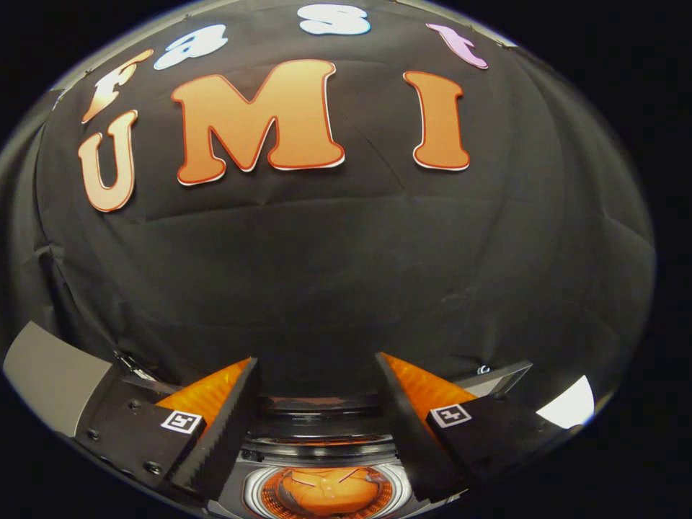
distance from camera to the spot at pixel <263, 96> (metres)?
0.334 metres
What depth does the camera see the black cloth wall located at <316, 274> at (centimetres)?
53.2 centimetres
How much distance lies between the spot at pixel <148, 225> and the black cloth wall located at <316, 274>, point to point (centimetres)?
46.7 centimetres
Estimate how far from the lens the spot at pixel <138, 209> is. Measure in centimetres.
40.0 centimetres
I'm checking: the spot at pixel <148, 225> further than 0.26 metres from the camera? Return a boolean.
True
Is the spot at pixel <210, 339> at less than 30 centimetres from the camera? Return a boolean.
False
